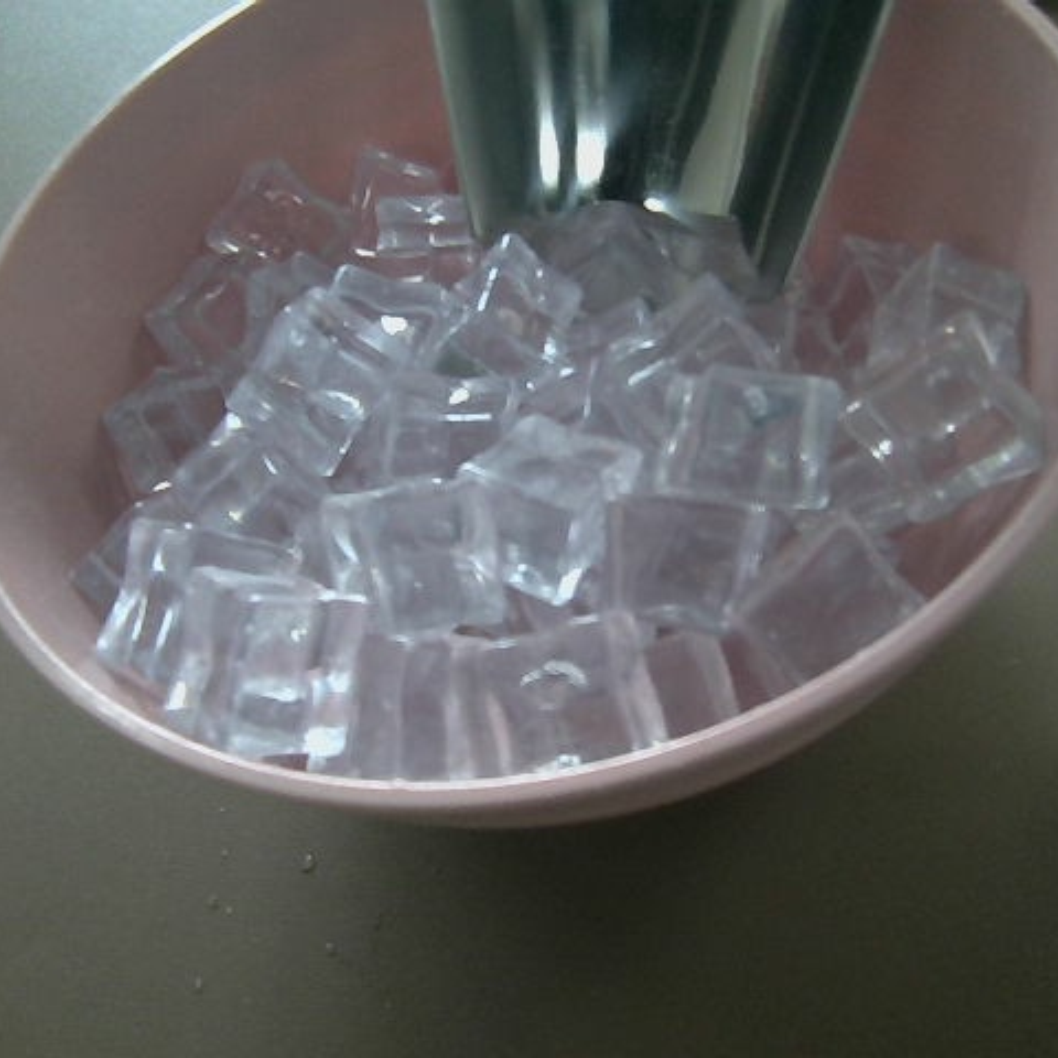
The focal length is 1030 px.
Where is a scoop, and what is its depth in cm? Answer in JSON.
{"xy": [684, 109], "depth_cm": 20.3}
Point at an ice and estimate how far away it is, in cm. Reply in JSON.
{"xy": [754, 430], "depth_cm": 18.0}
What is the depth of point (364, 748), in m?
0.162
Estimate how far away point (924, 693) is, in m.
0.219
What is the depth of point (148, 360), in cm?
23.0
